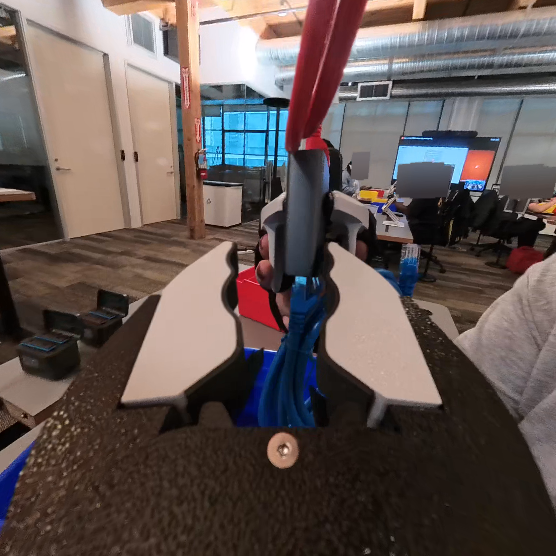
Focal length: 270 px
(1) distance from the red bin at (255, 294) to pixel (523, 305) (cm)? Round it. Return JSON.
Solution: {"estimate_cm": 44}
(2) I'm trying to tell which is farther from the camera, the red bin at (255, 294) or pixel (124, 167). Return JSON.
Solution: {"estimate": "pixel (124, 167)"}
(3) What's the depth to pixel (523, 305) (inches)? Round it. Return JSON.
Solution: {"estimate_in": 12}
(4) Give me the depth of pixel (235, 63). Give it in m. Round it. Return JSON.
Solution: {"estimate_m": 4.17}
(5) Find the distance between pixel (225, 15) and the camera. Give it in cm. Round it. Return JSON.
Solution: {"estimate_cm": 378}
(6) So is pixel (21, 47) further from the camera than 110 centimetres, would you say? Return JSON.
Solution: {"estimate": true}
